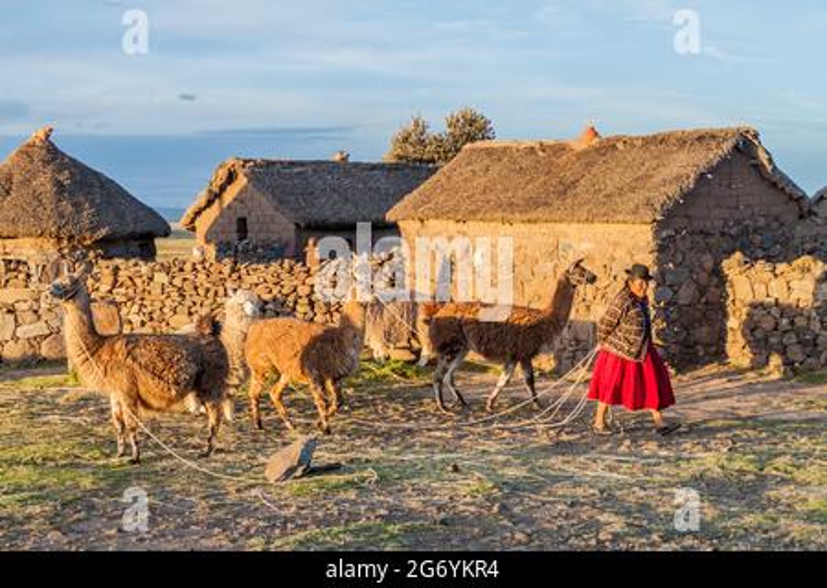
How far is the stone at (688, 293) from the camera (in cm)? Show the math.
Endpoints: (688, 279), (688, 305)
Real span ≈ 37.2 cm
Span in the image = 305 − 279 = 26 px
Focal length ≈ 1070 px
Distance = focal length × real span / span in the image = 1070 × 37.2 / 26 = 1530.9 cm
